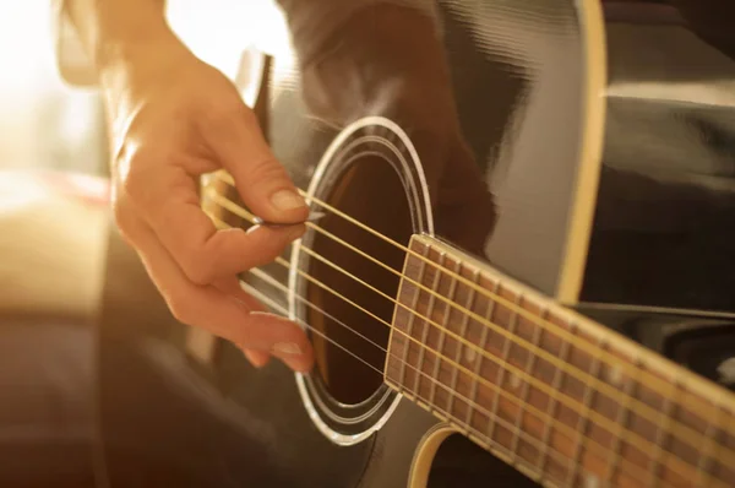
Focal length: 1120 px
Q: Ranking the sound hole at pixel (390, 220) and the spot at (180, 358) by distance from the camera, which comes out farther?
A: The spot at (180, 358).
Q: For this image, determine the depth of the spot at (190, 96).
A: About 492 millimetres.
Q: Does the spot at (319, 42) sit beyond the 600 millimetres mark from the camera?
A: No.
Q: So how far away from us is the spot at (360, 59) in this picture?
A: About 456 millimetres.
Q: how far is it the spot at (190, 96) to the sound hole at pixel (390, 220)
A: About 116 millimetres.
